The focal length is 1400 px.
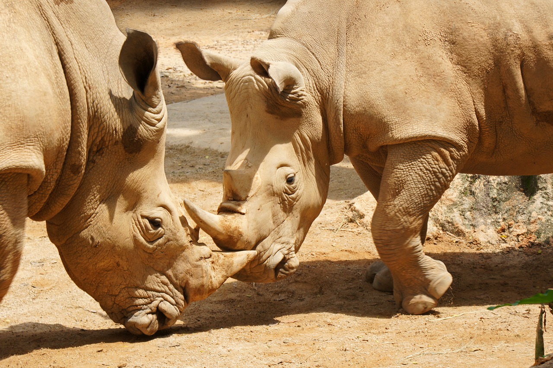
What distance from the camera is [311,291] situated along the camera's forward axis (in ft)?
38.5

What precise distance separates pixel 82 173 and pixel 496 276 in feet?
17.4

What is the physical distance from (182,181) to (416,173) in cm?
855

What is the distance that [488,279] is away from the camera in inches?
472

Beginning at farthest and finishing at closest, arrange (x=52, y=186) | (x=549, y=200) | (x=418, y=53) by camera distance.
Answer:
(x=549, y=200) > (x=418, y=53) > (x=52, y=186)

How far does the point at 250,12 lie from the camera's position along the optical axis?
41375mm

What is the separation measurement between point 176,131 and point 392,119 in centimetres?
1286

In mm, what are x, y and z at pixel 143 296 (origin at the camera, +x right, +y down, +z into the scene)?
(-831, 700, 8773)

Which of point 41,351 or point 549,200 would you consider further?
point 549,200

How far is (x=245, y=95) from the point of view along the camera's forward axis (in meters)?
10.1

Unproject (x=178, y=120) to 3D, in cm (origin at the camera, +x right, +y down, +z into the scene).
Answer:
(-165, -107, 2359)

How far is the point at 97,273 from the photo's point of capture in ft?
28.1

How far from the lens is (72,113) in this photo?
24.8 ft

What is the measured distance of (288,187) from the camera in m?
10.0

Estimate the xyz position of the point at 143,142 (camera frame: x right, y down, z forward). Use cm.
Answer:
(-78, -24, 818)

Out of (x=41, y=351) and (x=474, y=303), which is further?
(x=474, y=303)

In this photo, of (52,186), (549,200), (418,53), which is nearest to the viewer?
(52,186)

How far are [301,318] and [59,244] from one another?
2.48m

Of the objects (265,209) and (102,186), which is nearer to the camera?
(102,186)

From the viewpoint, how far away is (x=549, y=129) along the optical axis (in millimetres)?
10320

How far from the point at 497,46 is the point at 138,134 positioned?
308 cm

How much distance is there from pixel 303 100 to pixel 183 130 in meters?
12.5

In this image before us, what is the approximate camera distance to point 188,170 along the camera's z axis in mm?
19156
